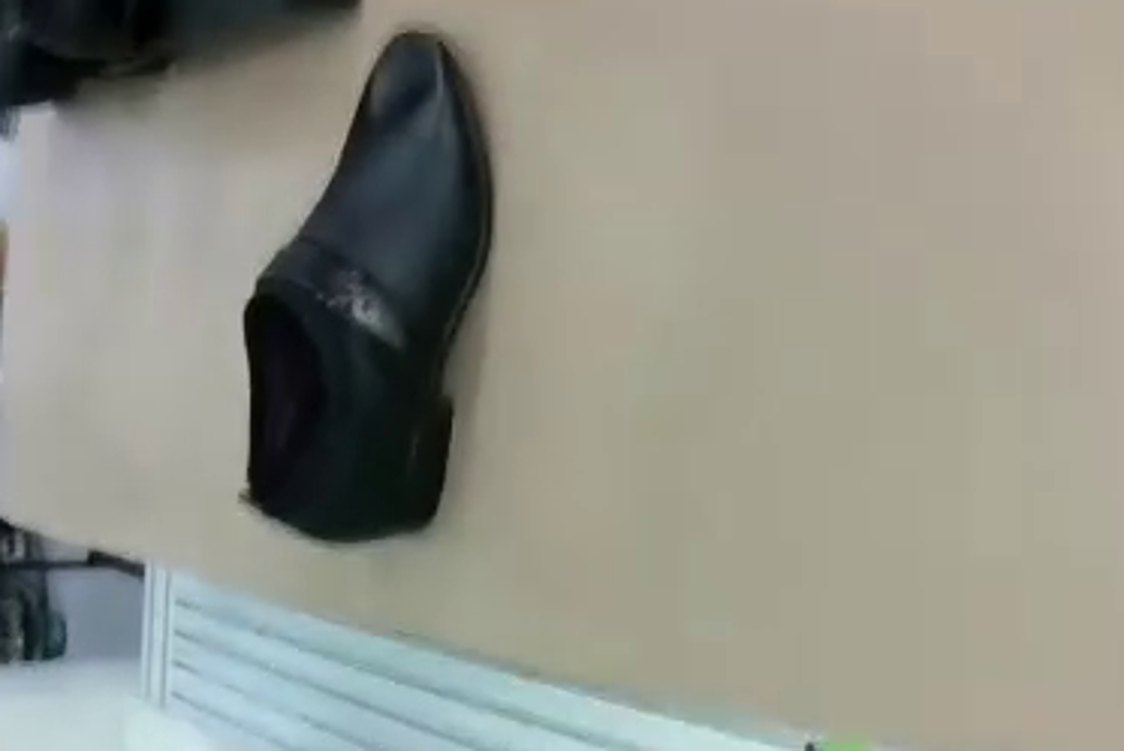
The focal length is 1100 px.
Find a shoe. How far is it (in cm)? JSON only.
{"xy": [354, 315], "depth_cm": 52.7}
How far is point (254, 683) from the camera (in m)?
0.93
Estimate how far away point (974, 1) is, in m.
0.38
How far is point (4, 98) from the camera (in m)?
0.74
